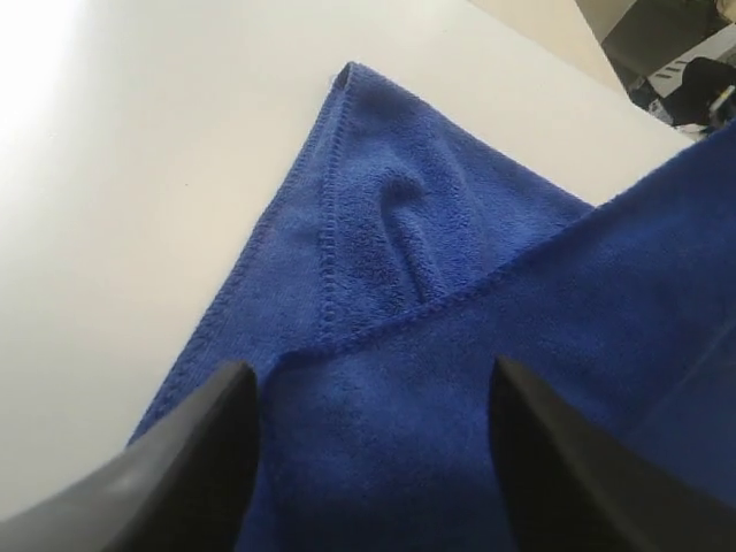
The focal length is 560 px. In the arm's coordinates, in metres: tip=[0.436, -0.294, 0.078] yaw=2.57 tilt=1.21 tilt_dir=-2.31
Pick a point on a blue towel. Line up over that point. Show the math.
Blue towel: pixel (409, 258)
Going straight down, the gripper lands at: (305, 481)
Gap right in the picture ≈ 0.038 m
Gap up in the picture ≈ 0.102 m
Picture right, in the arm's axes = (cos(yaw), sin(yaw)) = (cos(2.57), sin(2.57)) = (-0.841, 0.541)
Picture up, in the arm's axes = (-sin(yaw), cos(yaw)) = (-0.541, -0.841)
Move = gap right × picture right + gap up × picture up = 0.038 × (-0.841, 0.541) + 0.102 × (-0.541, -0.841) = (-0.087, -0.065) m
New position = tip + move = (0.436, -0.294) + (-0.087, -0.065) = (0.349, -0.359) m
Distance to move = √((-0.087)² + (-0.065)²) = 0.109 m
Lined up before the move (within 0.02 m)? 0.109 ≥ 0.02, so no
